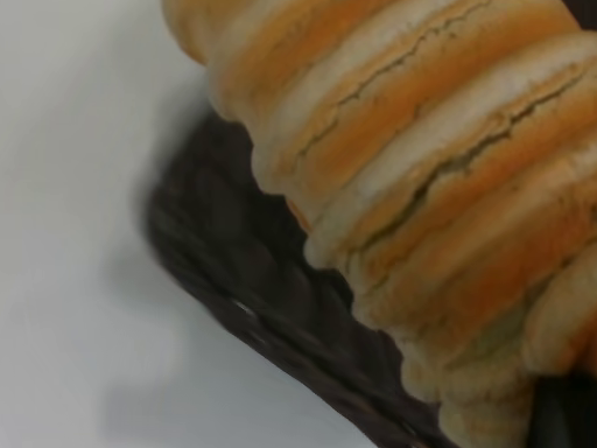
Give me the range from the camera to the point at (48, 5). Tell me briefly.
The camera is 34.1 centimetres from the point at (48, 5).

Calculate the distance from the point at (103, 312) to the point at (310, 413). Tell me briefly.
Somewhere around 10.8 centimetres.

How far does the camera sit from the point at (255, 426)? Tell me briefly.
Somewhere near 33.5 centimetres.

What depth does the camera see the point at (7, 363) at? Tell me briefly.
It's about 32.7 centimetres away.

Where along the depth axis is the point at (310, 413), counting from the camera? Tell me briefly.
33.8 centimetres, roughly.

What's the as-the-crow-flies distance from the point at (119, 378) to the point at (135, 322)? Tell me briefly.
Somewhere around 2.7 centimetres.

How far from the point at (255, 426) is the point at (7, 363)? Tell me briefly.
About 11.5 centimetres.

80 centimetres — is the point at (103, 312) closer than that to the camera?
yes

